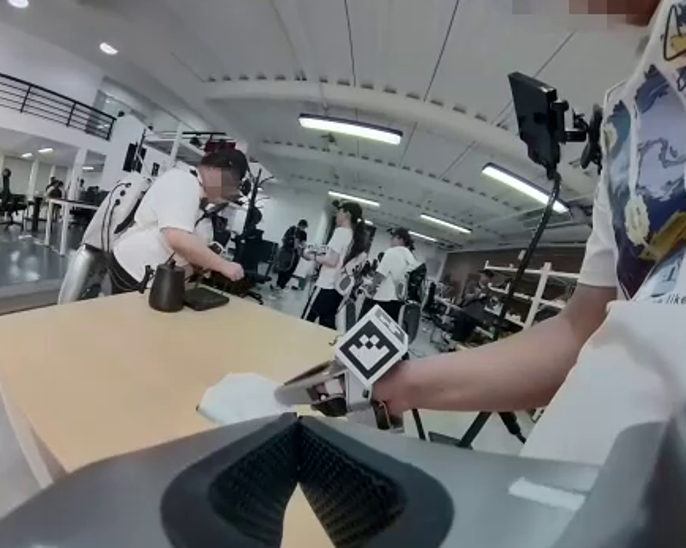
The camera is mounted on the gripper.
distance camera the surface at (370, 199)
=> About 5.038 m.
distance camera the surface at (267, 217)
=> About 5.109 m.
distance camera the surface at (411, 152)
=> About 3.406 m.
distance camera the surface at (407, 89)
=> About 2.093 m.
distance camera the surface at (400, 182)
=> About 4.447 m.
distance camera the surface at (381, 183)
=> About 4.763 m.
